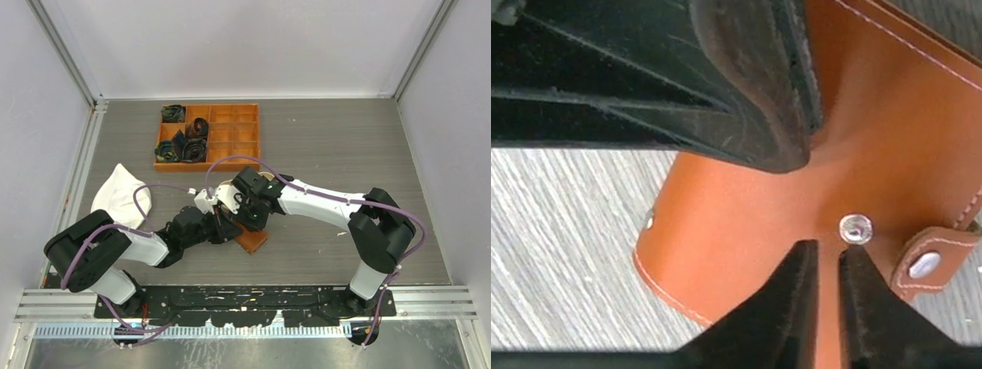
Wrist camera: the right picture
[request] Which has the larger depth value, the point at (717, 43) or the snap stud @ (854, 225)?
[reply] the snap stud @ (854, 225)
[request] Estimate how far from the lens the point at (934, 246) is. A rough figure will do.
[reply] 147mm
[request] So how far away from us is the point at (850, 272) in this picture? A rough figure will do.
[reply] 119mm
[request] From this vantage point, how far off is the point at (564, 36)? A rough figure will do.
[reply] 99mm
